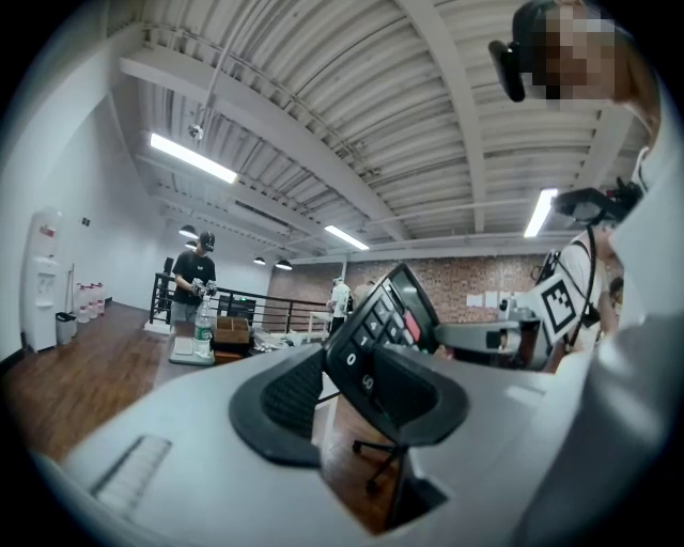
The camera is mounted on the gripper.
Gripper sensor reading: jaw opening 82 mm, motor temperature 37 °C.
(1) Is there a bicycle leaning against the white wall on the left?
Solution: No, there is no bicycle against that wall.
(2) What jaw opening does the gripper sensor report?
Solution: The gripper sensor reports a jaw opening of 82 mm.
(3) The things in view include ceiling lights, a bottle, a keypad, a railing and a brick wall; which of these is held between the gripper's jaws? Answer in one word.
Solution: Keypad
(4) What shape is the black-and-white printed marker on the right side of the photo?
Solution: Square
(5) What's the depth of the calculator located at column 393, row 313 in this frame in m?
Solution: 0.13
